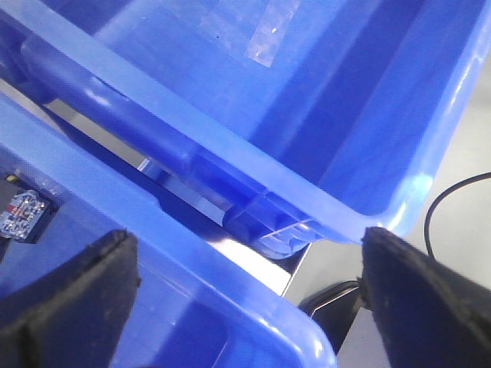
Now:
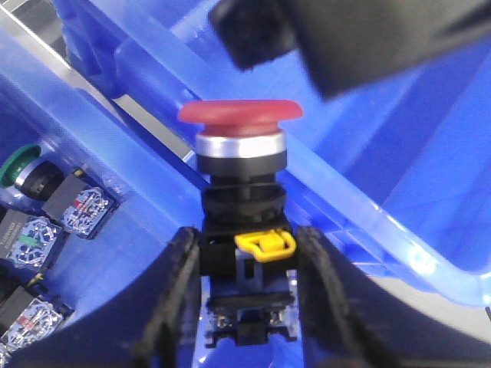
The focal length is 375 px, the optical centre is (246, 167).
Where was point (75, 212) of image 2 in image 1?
[10, 217]
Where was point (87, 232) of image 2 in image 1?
[24, 236]
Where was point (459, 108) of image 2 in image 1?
[383, 83]
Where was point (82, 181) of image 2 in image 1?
[15, 185]
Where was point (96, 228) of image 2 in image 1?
[34, 230]
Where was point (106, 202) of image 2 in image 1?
[42, 204]
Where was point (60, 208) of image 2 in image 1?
out of view
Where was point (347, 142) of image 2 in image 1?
[282, 125]
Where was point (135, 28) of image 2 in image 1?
[35, 21]
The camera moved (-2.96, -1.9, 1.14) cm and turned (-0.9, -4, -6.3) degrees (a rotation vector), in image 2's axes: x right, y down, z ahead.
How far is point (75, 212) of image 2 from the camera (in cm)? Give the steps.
In image 1: (10, 217)
Lens distortion: small
Corrected for the turn = (10, 217) rotated by (0.9, 4, 6.3) degrees = (42, 185)
Parallax in x = 42 - 75 = -33 px
Pixels from centre = 42 - 246 = -204 px
Depth = (focal length × move right - pixels from centre × move ahead) / parallax = (375 × (-2.96) - (-204) × 1.14) / (-33) = (-1110 - (-232.56)) / (-33) = -877.44 / (-33) = 26.6 cm
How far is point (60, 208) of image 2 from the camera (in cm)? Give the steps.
In image 1: out of view, so can't triangulate
Depth ≈ 27.2 cm
